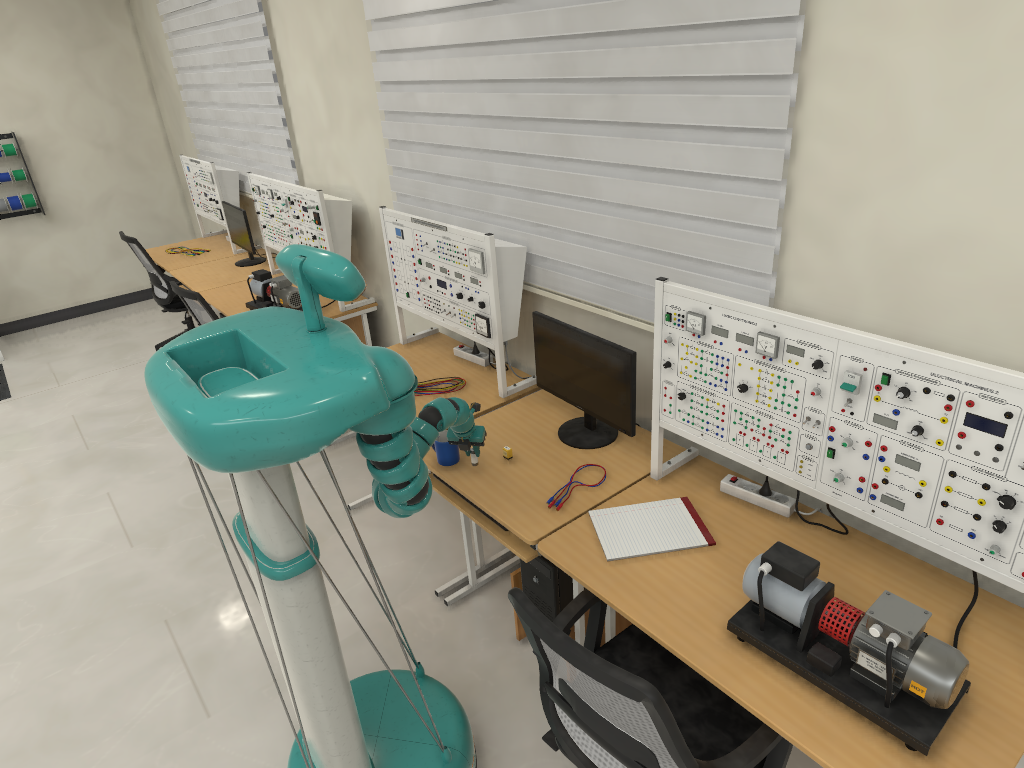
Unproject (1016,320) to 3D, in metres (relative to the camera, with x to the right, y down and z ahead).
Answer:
(1.046, -0.132, 1.404)

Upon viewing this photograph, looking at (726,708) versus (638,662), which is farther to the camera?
(638,662)

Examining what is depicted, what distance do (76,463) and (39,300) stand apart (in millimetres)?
2998

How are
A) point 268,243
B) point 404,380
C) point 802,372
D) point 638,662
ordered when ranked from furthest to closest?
point 268,243, point 638,662, point 802,372, point 404,380

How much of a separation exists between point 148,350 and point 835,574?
17.379 ft

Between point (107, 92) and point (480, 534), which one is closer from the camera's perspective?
point (480, 534)

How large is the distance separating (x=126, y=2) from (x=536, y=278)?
17.982 feet

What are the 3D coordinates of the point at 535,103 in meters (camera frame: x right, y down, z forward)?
(0.077, -0.921, 2.223)

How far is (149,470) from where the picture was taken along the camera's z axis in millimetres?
3777

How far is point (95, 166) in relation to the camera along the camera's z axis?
5997mm

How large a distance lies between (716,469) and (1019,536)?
2.882 feet

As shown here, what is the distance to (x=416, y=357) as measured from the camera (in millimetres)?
3048

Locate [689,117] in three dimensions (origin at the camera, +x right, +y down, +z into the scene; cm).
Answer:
(46.8, -70.3, 178.6)

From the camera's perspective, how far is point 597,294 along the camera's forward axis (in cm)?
229.6

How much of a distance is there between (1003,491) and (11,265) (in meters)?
7.06

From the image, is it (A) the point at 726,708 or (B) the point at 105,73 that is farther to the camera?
(B) the point at 105,73

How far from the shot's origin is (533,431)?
2399mm

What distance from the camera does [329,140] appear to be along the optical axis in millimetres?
3644

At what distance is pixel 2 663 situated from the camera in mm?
2600

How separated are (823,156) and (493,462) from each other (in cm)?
129.6

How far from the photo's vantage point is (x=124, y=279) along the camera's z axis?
641.9 centimetres

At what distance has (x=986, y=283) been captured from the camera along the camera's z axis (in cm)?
142.4

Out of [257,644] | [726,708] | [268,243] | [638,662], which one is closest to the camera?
[726,708]
